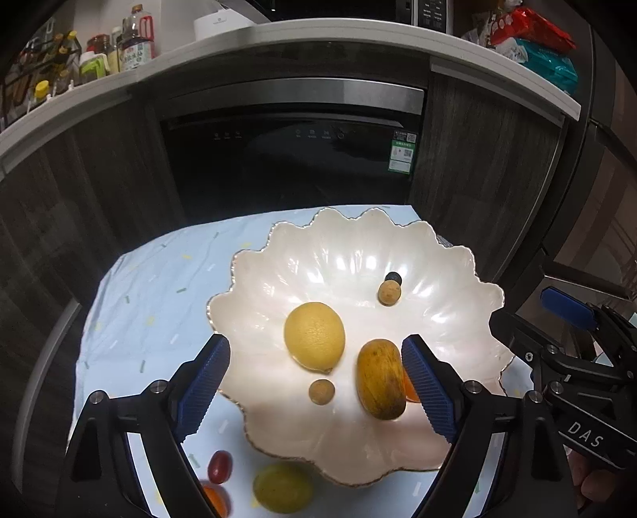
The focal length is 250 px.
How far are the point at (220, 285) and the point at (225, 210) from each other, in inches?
about 14.7 in
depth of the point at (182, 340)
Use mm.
about 237 mm
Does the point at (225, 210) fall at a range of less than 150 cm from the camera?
yes
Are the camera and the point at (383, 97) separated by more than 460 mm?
no
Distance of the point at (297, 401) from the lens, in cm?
about 19.2 cm
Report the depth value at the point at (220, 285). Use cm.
about 29.3 cm
